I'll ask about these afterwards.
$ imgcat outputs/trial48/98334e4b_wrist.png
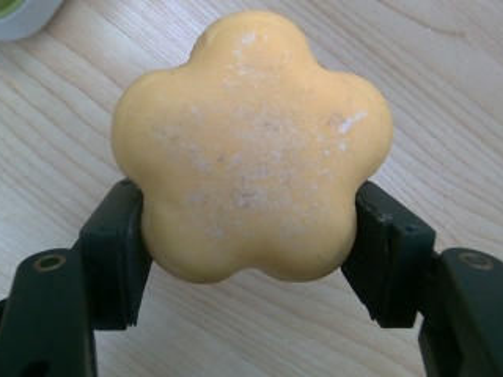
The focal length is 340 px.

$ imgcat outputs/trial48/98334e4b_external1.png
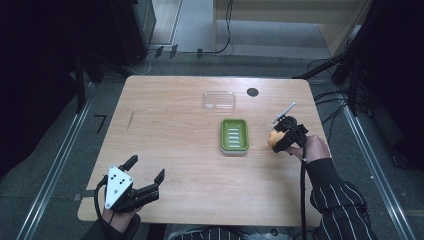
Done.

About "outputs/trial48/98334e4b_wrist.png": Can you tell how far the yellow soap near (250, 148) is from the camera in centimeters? Roughly 7.0 cm.
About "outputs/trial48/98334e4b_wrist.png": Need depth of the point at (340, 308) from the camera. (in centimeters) About 17.0 cm.
